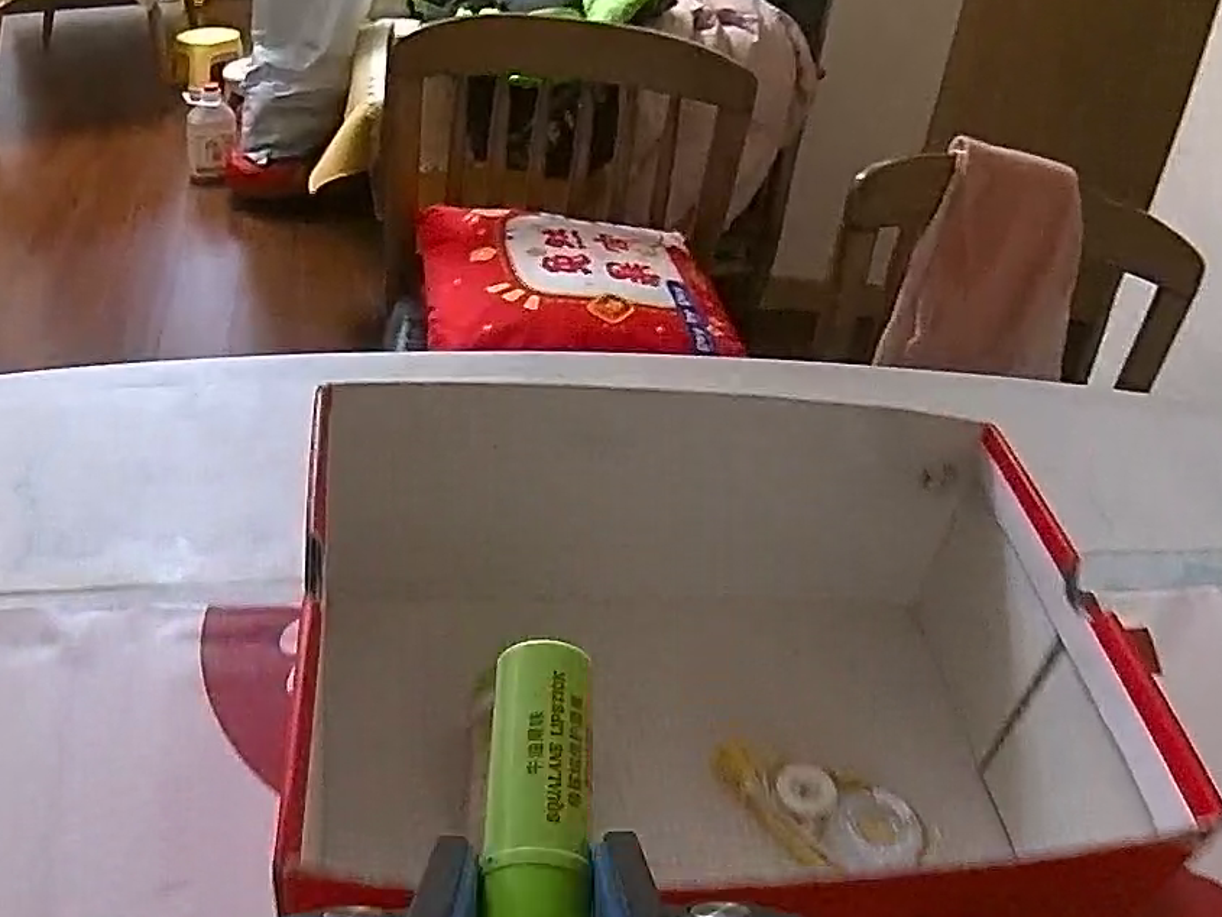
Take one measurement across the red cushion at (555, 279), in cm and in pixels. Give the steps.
True size: about 32.4 cm
Endpoints: (424, 277), (711, 283)
Apparent size = sqrt((711 - 424)^2 + (283 - 277)^2) = 287 px
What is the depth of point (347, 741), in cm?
39.9
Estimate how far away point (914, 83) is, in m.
1.97
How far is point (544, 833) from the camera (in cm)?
14.3
